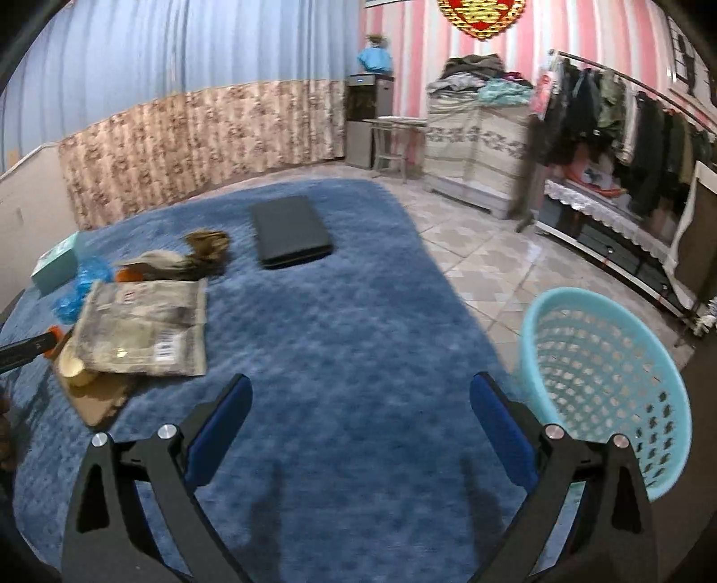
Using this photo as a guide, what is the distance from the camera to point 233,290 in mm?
242

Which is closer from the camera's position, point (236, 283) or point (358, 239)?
point (236, 283)

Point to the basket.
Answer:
[601,386]

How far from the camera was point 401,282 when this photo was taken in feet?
0.837

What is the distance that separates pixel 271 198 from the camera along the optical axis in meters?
0.399

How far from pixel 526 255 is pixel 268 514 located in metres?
1.650

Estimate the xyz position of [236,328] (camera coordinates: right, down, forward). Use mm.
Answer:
(-100, 28, 207)

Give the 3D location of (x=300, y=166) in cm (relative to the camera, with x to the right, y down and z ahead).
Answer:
(-64.6, -136.7, 268.1)

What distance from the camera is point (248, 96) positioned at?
1.875 m

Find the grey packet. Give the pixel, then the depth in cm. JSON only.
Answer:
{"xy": [144, 328], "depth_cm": 16.8}

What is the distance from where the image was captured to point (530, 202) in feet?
5.670

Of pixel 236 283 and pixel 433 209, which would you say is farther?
pixel 433 209

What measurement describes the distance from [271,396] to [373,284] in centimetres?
13.5

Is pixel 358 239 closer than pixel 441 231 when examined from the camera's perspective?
Yes

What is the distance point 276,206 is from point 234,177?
2425 mm

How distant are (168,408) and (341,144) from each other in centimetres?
318.3

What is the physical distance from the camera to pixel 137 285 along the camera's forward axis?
189 mm

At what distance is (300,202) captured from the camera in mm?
364

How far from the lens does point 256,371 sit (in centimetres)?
17.8
